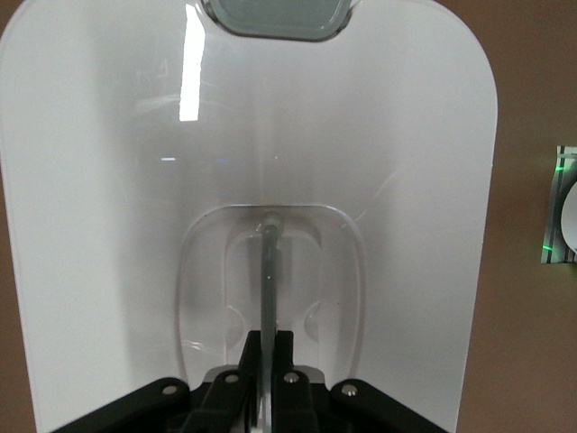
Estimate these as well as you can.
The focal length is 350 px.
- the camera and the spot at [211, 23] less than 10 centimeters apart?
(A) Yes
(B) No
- B
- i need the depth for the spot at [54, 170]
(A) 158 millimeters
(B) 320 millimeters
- A
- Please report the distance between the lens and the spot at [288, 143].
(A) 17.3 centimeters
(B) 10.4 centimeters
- A
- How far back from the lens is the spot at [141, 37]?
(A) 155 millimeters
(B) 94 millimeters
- A
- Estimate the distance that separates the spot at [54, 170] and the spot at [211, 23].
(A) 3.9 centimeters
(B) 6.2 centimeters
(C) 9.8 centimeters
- C
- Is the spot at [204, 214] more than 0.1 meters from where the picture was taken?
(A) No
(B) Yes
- B
